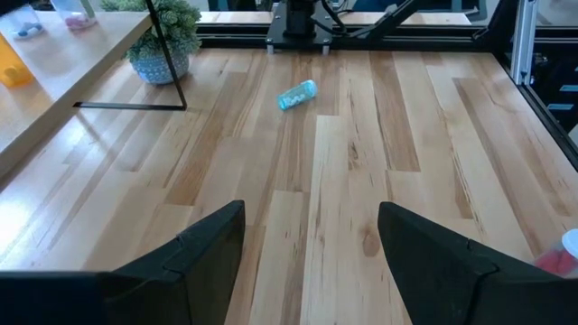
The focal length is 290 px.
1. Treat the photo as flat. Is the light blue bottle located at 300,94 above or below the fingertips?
above
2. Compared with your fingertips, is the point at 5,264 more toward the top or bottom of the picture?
bottom
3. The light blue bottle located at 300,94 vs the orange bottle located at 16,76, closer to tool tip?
the orange bottle
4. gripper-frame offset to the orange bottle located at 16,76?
left 10.0 inches / up 1.6 inches / forward 6.7 inches
